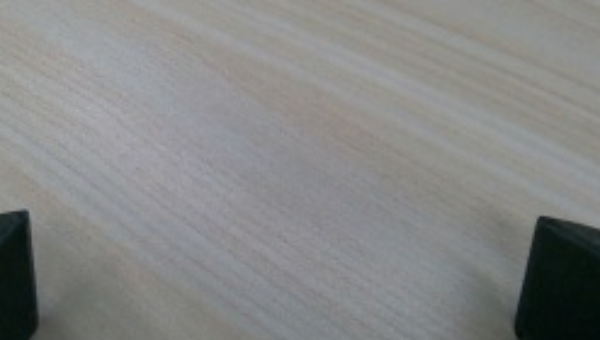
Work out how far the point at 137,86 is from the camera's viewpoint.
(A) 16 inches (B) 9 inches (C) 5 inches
(C) 5 inches
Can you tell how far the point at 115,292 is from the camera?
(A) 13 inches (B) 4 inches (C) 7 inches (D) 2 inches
(B) 4 inches
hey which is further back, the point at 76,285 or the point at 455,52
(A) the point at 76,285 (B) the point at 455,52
(B) the point at 455,52
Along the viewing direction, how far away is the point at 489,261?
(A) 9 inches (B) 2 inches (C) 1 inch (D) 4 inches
(D) 4 inches
